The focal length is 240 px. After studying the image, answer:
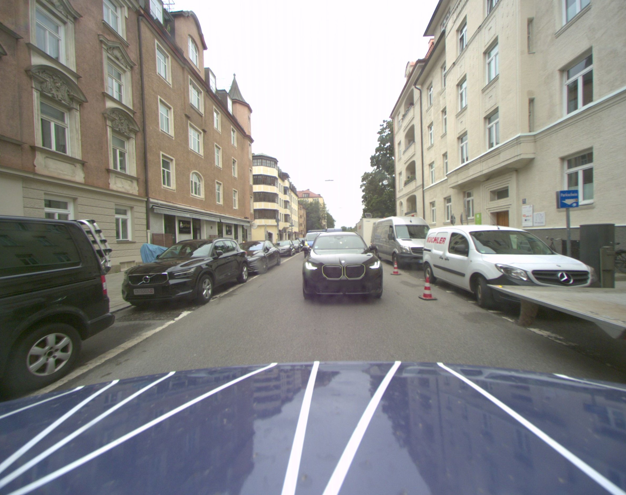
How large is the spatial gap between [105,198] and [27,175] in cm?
299

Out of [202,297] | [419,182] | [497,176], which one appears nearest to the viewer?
[202,297]

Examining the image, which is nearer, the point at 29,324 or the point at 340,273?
the point at 29,324

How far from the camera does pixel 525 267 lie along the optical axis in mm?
4504

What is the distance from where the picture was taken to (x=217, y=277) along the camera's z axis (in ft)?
22.0

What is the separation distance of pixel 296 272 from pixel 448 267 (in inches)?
279

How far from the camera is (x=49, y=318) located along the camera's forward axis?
2.84m

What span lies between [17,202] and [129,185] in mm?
4682

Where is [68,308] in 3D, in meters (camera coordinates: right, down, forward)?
(-2.96, 0.73, 2.97)

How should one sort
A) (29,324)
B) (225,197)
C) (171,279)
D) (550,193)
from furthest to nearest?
(225,197), (550,193), (171,279), (29,324)

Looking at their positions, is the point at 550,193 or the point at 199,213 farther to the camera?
the point at 199,213

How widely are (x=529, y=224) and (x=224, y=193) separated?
2242cm

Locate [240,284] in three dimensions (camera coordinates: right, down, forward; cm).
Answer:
(-252, 126, 837)

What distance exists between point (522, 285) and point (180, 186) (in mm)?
18109

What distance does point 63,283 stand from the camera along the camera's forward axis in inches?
123

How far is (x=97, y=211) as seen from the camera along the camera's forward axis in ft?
34.2

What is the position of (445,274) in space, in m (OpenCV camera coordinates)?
(3.49, 0.70, 6.31)

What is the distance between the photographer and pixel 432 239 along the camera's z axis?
7461mm

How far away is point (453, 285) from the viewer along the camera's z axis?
5.90 m

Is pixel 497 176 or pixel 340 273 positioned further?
pixel 497 176

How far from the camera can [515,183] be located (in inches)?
462

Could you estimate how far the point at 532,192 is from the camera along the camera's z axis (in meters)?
10.9

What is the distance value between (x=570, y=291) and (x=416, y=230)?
341 inches
